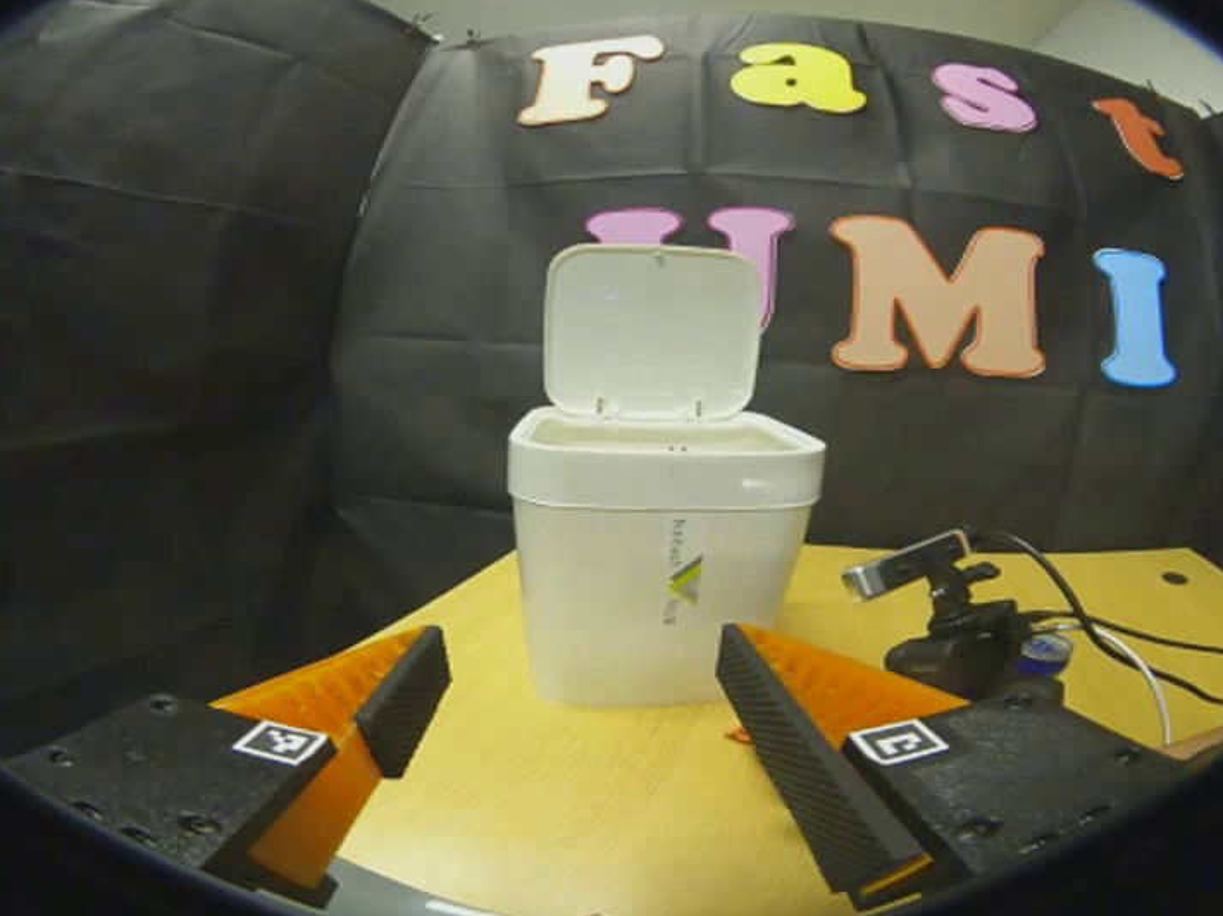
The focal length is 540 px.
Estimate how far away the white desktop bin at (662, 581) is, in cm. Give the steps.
Real size: about 20.7 cm
Edges: (505, 472), (822, 482)
Apparent size = sqrt((822 - 505)^2 + (482 - 472)^2) = 317 px
Distance = focal length * real size / apparent size = 540 * 20.7 / 317 = 35.3 cm
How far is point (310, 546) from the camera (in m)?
0.903
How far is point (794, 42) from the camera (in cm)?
71.2
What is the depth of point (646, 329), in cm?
47.9
